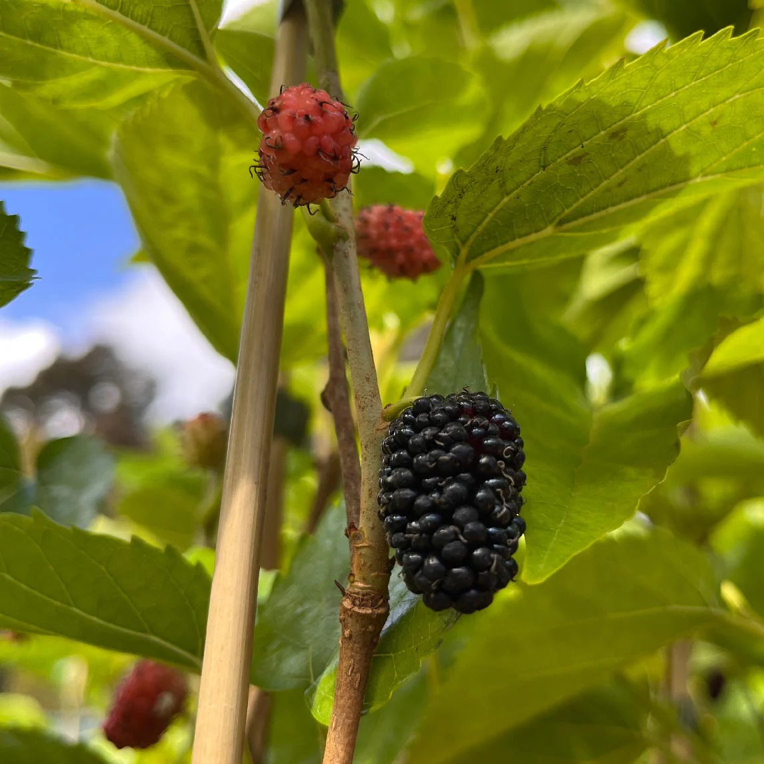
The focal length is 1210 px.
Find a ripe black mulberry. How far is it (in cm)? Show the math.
Pixel: (454, 498)
Opposite edges: (451, 394), (459, 611)
Size in pixels = √((459 − 451)² + (611 − 394)²) = 217 px
Actual size ≈ 2.4 cm
Depth = focal length × actual size ÷ size in pixels = 1210 × 2.4 ÷ 217 = 13.4 cm
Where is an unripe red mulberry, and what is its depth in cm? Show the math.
Pixel: (307, 146)
Opposite edges: (303, 83), (307, 204)
Size in pixels = √((307 − 303)² + (204 − 83)²) = 121 px
Actual size ≈ 1.5 cm
Depth = focal length × actual size ÷ size in pixels = 1210 × 1.5 ÷ 121 = 15.0 cm
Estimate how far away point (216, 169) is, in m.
0.187
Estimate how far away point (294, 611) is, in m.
0.165
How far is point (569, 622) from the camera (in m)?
0.207
